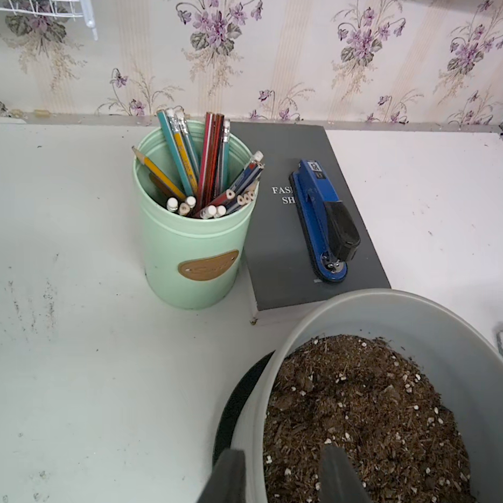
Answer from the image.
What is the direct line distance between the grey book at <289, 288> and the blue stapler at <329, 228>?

~0.076 m.

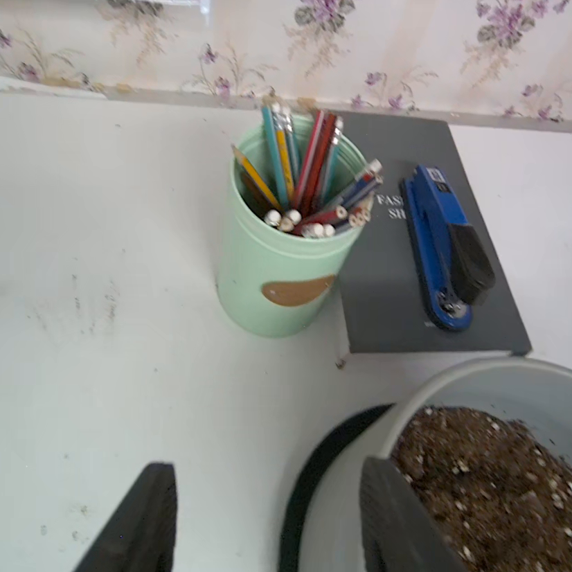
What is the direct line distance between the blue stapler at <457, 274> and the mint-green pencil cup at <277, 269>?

~0.160 m.

